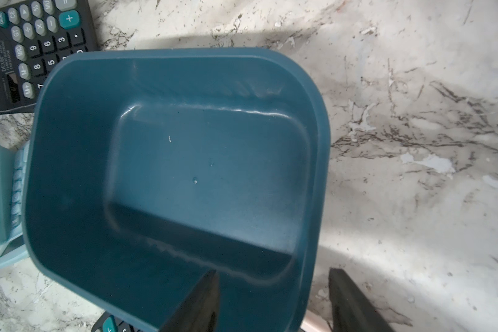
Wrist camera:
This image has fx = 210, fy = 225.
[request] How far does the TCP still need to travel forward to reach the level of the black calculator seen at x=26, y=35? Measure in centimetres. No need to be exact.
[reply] approx. 21 centimetres
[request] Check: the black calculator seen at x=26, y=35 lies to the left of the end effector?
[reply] yes
